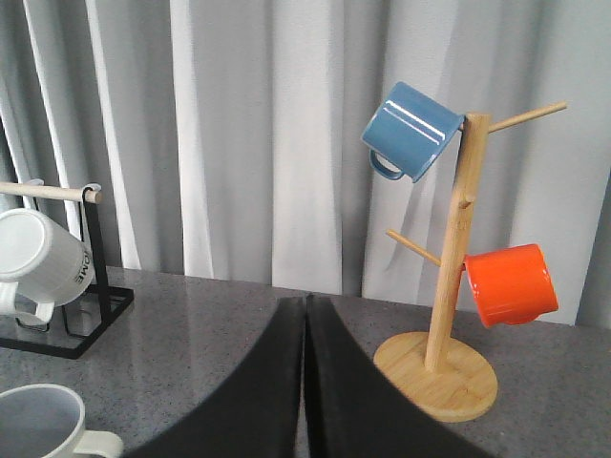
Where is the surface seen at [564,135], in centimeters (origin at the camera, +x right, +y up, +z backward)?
(29.3, 9.2, -53.0)

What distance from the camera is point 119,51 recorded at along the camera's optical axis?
60.8 cm

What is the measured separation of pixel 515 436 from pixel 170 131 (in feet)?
1.820

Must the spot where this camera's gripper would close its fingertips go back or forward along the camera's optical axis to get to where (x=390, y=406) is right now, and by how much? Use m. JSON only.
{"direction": "back", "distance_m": 0.051}

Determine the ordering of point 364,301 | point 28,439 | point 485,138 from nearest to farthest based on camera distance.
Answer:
point 28,439 → point 485,138 → point 364,301

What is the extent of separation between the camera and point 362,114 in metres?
0.601

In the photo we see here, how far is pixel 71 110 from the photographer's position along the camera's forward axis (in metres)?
0.655

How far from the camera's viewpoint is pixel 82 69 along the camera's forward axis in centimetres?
64.2

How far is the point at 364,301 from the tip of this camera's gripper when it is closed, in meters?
0.558

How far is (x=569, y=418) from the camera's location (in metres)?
0.473

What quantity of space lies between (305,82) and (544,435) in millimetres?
451

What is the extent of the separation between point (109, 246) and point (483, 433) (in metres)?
0.585

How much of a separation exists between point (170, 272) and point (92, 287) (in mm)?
137

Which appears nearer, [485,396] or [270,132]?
[485,396]

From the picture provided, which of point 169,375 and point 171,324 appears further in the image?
point 171,324

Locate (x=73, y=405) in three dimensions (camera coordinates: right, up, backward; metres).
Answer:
(-0.170, -0.140, -0.352)

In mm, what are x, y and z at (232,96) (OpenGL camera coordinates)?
(-91, 159, -617)

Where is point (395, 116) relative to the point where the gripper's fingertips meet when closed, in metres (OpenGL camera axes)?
(0.078, 0.120, -0.295)

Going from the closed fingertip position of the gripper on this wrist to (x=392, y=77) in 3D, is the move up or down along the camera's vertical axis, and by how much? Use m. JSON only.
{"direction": "up", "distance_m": 0.196}

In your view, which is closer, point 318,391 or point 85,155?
point 318,391

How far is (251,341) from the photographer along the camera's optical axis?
1.882 feet

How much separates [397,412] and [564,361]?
58.9 centimetres

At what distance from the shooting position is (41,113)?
0.672 m

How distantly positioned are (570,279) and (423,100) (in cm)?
33.6

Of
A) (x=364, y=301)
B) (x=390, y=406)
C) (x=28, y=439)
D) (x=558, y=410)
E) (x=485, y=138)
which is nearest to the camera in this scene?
(x=390, y=406)

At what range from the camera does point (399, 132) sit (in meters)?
0.411

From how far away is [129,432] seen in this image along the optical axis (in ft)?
1.448
